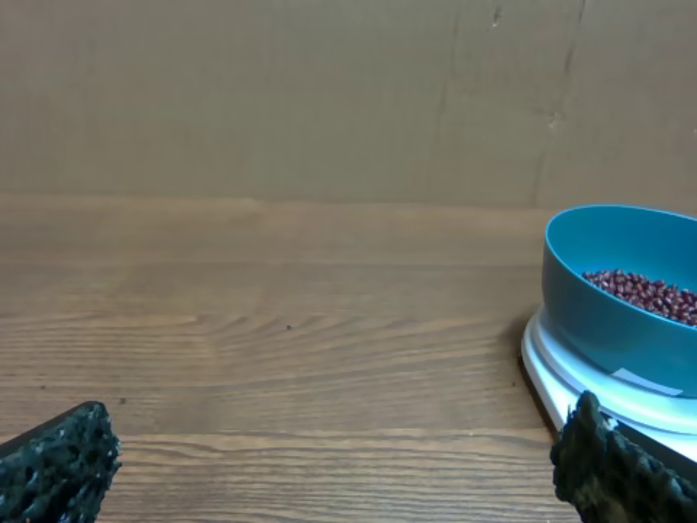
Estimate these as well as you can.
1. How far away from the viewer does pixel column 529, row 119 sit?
587mm
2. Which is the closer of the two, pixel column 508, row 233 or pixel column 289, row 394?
Pixel column 289, row 394
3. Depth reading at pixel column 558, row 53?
551mm
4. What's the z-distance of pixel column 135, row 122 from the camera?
555mm
